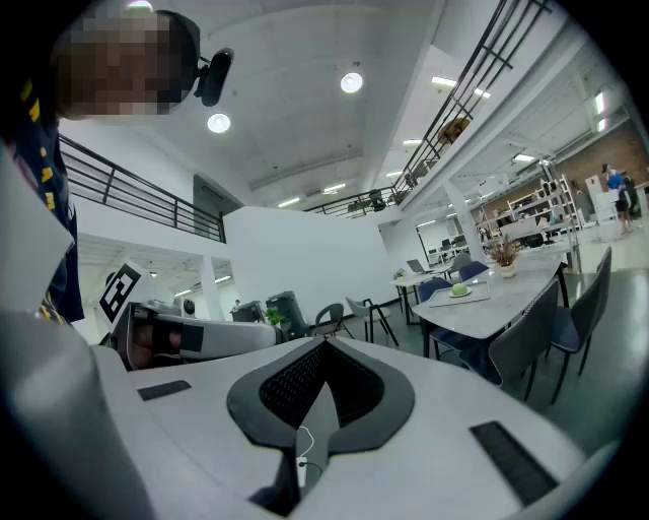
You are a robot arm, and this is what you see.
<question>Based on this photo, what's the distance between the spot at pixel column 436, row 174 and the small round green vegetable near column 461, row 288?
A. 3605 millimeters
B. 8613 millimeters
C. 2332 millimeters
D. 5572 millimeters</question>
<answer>A. 3605 millimeters</answer>
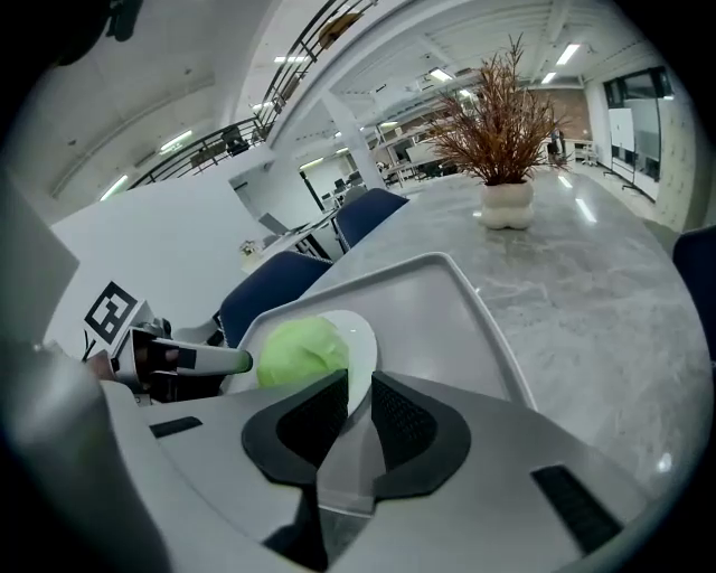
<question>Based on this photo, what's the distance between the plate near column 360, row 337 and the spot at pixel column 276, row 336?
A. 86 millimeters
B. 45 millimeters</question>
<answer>A. 86 millimeters</answer>
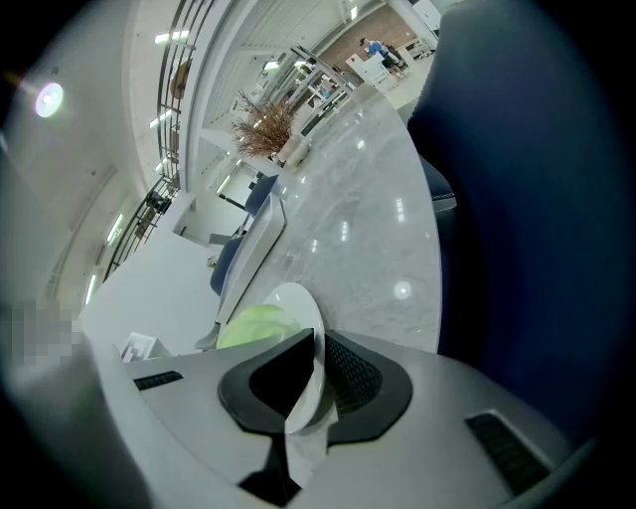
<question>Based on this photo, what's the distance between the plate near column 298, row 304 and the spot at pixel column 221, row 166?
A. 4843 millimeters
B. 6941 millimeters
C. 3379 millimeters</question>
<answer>B. 6941 millimeters</answer>
